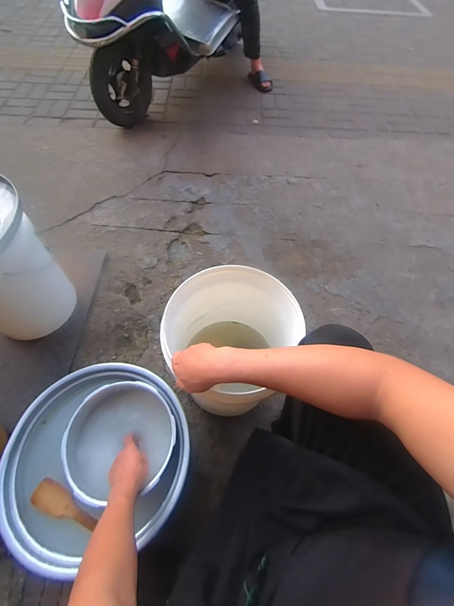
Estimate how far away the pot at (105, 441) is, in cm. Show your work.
Opposite edges: (103, 385), (103, 508)
Actual size ≈ 30.4 cm
Size in pixels = 508 − 385 = 123 px
Focal length ≈ 280 px
Distance = focal length × actual size / size in pixels = 280 × 30.4 / 123 = 69.2 cm
